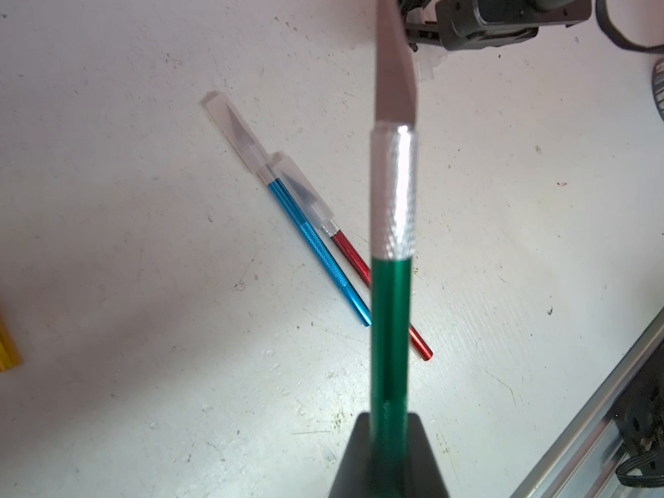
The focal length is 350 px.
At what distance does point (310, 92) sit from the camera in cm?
21.1

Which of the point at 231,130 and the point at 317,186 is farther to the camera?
the point at 317,186

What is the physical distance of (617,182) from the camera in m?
0.288

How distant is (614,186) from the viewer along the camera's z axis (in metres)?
0.285

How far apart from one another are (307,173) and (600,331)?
26.4 cm

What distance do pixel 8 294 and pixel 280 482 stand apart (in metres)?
0.142

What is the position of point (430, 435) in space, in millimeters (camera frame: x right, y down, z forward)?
(61, 107, 213)

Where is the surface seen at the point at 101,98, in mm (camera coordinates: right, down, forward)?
(-106, -66, 181)

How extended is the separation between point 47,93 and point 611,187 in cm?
39.4

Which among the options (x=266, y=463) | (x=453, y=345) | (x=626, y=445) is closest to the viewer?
(x=266, y=463)

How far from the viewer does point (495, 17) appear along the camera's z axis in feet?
0.449

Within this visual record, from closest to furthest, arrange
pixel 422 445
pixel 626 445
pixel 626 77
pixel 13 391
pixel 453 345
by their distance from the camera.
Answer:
pixel 422 445 → pixel 13 391 → pixel 453 345 → pixel 626 445 → pixel 626 77

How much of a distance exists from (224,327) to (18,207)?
96 millimetres

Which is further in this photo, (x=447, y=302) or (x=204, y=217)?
(x=447, y=302)

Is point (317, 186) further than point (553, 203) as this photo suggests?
No

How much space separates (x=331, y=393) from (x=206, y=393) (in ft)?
0.204

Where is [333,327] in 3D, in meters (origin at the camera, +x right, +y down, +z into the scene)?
(0.002, 0.041, 0.203)

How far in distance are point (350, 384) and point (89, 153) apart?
166 millimetres

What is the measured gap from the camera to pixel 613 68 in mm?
300

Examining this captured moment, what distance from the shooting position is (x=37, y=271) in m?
0.169

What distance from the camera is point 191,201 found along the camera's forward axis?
188mm

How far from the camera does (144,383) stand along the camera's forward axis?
0.577 feet

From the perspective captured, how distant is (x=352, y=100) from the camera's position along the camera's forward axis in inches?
8.59
